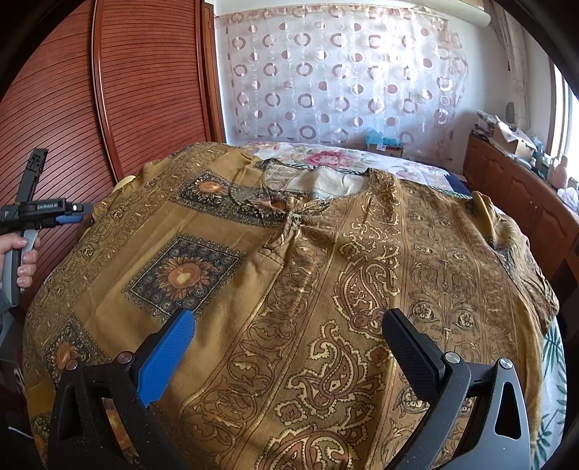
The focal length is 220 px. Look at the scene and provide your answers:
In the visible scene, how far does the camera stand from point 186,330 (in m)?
0.097

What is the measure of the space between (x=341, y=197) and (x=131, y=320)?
0.283 meters

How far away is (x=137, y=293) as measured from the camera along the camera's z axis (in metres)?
0.178

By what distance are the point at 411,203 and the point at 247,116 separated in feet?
7.035

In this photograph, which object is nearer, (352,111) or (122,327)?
(122,327)

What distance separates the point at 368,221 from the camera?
251 mm

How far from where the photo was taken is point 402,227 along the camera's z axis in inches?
9.53

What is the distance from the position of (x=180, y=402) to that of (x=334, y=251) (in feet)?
0.601

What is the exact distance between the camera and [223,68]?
162.0 cm

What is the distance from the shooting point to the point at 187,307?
0.170 metres

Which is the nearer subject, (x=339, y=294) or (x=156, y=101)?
(x=339, y=294)

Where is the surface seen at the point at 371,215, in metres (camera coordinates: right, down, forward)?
(0.103, -0.038, 0.262)

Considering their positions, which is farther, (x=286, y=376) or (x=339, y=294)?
(x=339, y=294)

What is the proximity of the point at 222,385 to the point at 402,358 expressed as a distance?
0.360 ft

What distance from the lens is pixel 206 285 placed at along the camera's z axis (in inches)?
7.46

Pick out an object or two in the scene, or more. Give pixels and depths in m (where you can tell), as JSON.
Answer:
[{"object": "reddish slatted wooden wardrobe", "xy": [144, 90], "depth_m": 0.649}, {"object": "sheer circle-patterned curtain", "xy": [344, 72], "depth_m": 1.416}, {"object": "garment", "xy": [289, 274], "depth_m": 0.196}, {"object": "cluttered wooden sideboard", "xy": [513, 180]}, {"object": "floral quilt", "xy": [362, 162]}]

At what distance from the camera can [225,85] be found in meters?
1.747

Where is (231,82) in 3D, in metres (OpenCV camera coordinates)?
(-0.558, -1.610, 1.720)
